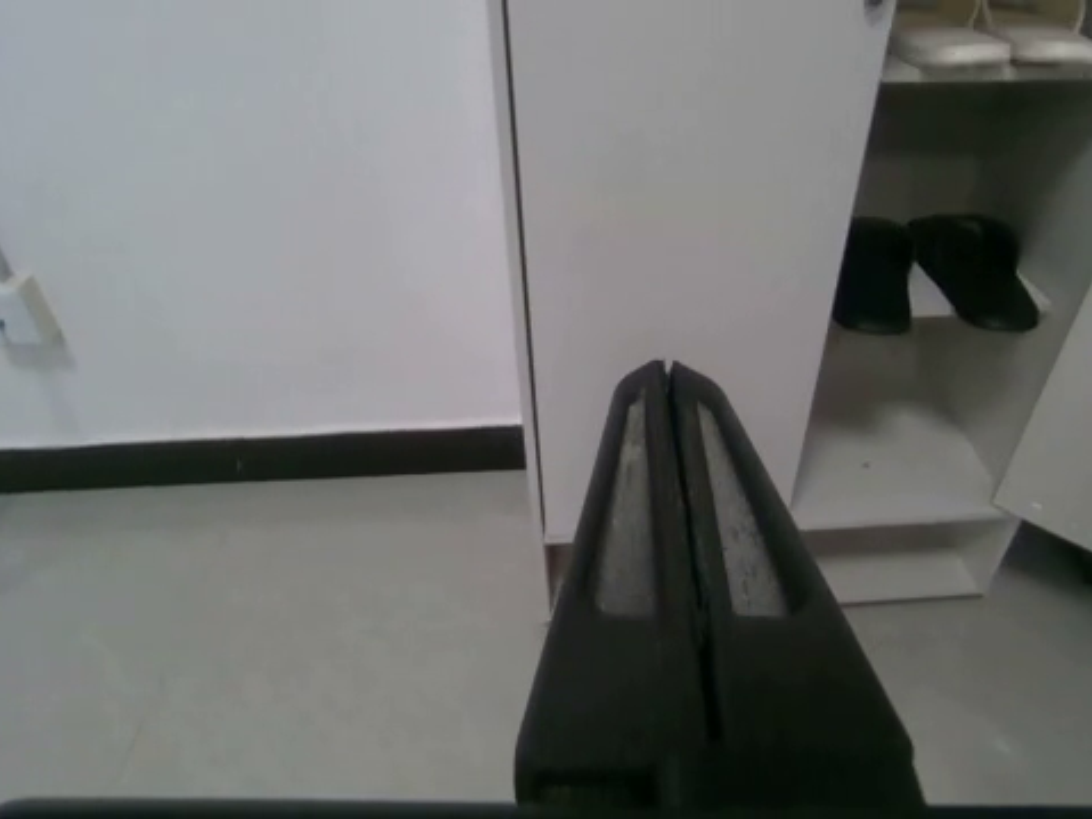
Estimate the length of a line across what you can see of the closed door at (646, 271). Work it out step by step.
Actual size ≈ 24.4 cm
Edge pixels: (527, 271), (837, 271)
Size in the image = 837 − 527 = 310 px
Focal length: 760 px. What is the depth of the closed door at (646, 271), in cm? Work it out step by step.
Distance from the camera = focal length × actual size / size in the image = 760 × 24.4 / 310 = 59.8 cm
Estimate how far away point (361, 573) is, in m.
0.926
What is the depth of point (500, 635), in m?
0.863
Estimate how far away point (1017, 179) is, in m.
0.764
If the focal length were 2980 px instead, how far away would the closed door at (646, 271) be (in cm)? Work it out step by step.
Distance from the camera = focal length × actual size / size in the image = 2980 × 24.4 / 310 = 234.6 cm
